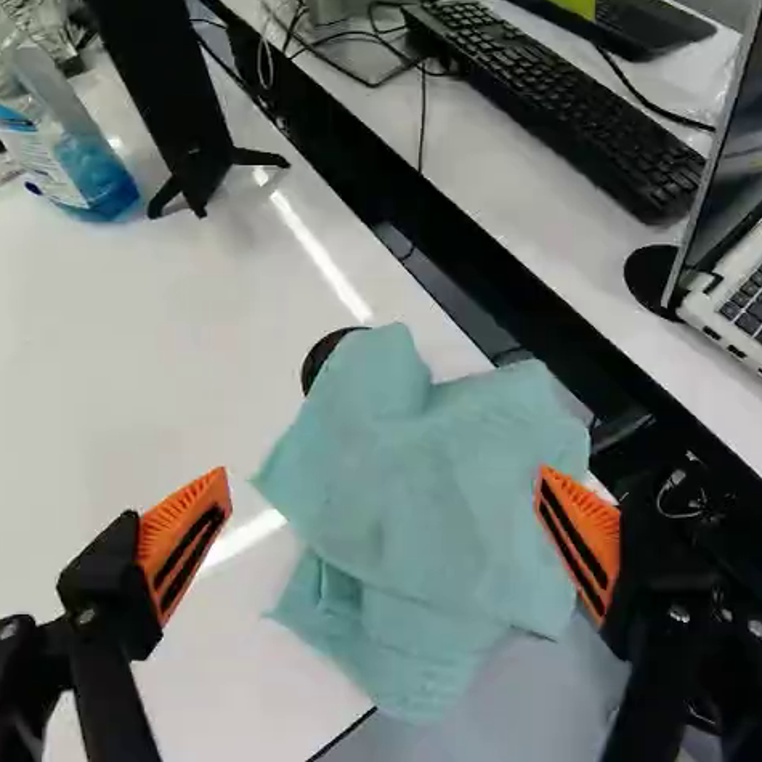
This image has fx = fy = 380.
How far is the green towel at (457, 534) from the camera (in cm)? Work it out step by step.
Physical size ≈ 20.3 cm
Edge pixels: (287, 431), (571, 603)
Apparent size = √((571 - 287)² + (603 - 431)²) = 332 px
Distance from the camera = focal length · physical size / apparent size = 380 · 20.3 / 332 = 23.2 cm
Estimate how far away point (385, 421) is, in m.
0.248
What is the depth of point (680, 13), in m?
0.549
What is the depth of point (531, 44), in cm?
47.7
